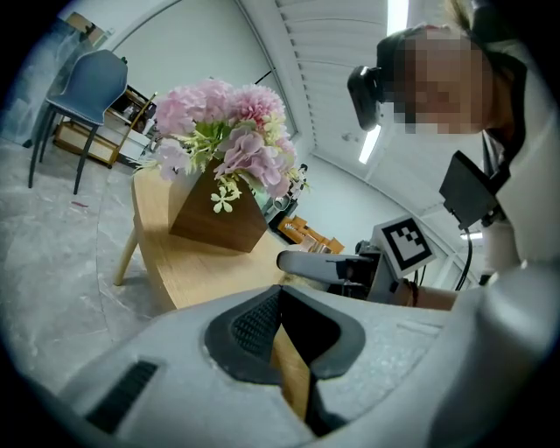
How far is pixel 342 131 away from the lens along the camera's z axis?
2.55 m

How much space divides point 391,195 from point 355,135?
1.98 m

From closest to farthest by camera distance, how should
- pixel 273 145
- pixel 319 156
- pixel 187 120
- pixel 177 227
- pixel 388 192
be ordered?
pixel 187 120
pixel 273 145
pixel 177 227
pixel 388 192
pixel 319 156

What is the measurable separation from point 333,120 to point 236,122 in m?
3.39

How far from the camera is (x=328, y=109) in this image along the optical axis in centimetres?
221.5

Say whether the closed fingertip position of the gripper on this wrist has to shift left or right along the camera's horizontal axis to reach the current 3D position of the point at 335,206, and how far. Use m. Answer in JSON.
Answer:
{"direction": "right", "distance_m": 1.568}

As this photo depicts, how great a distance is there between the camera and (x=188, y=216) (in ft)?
0.49

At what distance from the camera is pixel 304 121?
2756 mm

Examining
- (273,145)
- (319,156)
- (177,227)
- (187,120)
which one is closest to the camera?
(187,120)

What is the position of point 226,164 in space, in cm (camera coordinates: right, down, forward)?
(-4.9, -5.0, 10.9)

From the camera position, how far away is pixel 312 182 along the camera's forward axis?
3.90 metres

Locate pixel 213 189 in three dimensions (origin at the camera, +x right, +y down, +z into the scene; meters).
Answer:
(-0.085, -0.040, 0.156)

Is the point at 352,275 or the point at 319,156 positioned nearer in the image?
the point at 352,275

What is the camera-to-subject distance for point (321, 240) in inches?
136.61

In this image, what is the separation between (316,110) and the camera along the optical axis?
243.4 cm

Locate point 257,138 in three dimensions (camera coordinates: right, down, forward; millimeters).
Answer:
(-20, -74, 106)

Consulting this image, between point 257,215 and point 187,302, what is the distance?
0.17 metres

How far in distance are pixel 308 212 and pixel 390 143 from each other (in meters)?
2.63

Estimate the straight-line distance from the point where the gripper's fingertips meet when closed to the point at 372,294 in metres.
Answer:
0.10

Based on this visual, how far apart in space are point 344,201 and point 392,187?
1.43 metres

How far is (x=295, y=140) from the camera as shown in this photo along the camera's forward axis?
3.16m

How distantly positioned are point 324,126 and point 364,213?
2554 millimetres

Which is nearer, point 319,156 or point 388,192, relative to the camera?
point 388,192

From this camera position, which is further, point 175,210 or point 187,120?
point 175,210

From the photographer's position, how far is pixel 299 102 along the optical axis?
2.25 metres

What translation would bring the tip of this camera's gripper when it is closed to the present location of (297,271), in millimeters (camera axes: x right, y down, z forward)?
(11, 4, 33)

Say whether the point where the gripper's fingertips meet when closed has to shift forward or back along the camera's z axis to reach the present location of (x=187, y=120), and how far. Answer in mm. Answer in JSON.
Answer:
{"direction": "back", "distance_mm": 33}
